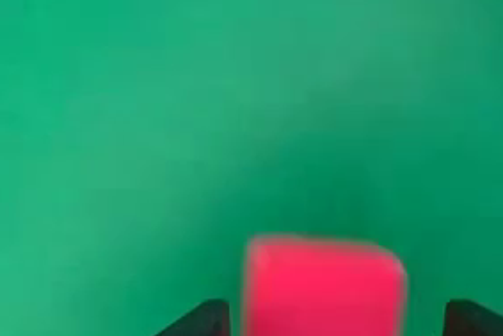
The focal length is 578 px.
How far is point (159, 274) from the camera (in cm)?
15.0
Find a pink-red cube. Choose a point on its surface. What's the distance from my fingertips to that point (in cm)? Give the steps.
Where the fingertips would meet: pixel (337, 330), depth: about 11.0 cm
Pink-red cube: pixel (319, 322), depth: about 13.8 cm
Forward = object depth - fingertip depth = 13.8 - 11.0 = 2.8 cm
Right of the fingertips: about -0.2 cm
Down from the fingertips: about 0.3 cm
Total distance = sqrt(forward^2 + right^2 + down^2) = sqrt(2.8^2 + (-0.2)^2 + 0.3^2) = 2.8 cm
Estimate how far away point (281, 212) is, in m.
0.149
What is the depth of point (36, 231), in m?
0.150
